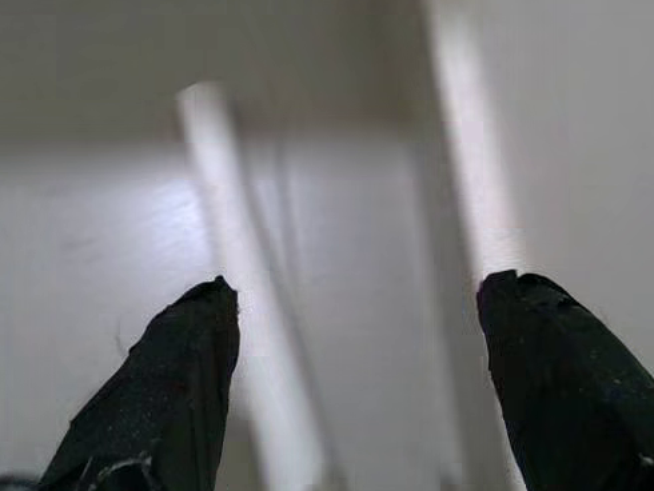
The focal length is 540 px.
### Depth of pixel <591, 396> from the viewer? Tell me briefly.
From the viewpoint of this photo, pixel <591, 396> is 67 mm away.

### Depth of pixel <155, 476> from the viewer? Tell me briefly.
From the viewpoint of this photo, pixel <155, 476> is 61 mm away.

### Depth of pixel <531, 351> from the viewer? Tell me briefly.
From the viewpoint of this photo, pixel <531, 351> is 83 mm away.

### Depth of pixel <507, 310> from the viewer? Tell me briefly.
From the viewpoint of this photo, pixel <507, 310> is 90 mm away.

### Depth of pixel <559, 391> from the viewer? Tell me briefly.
From the viewpoint of this photo, pixel <559, 391> is 74 mm away.

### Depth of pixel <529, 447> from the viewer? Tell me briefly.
From the viewpoint of this photo, pixel <529, 447> is 84 mm away.

